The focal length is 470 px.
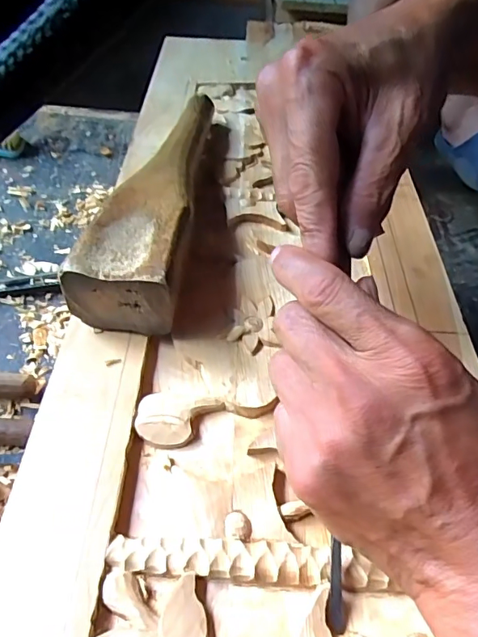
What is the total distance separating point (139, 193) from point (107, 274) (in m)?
0.083

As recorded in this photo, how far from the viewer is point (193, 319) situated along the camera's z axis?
307 millimetres

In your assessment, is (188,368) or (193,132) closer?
(188,368)

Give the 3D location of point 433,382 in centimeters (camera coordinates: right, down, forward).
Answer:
(7.1, 2.3, 17.4)

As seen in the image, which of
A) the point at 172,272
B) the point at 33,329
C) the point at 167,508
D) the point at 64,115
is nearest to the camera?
the point at 167,508

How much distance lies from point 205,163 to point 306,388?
28.8cm

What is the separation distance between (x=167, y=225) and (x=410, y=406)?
18.1cm

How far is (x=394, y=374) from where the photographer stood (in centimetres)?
17.8

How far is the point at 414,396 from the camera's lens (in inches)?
6.87

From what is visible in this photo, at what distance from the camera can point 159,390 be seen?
274 mm

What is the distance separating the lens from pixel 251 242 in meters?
0.363

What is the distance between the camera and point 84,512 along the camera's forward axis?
0.218m

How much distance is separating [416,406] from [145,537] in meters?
0.137

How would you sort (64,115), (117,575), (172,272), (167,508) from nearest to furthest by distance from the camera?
(117,575) < (167,508) < (172,272) < (64,115)

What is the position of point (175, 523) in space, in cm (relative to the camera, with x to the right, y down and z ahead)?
(-3.1, 9.8, 22.6)

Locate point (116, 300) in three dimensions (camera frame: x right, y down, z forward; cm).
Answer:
(-7.0, -1.0, 26.9)

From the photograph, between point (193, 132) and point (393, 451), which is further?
point (193, 132)

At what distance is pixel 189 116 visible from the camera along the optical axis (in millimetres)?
417

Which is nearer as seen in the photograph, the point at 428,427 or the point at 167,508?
the point at 428,427

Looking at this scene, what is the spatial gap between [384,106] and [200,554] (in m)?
0.219

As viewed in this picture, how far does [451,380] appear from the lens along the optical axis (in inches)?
6.94

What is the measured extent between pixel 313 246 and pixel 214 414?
0.364ft

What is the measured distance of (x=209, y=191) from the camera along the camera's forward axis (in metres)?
0.399
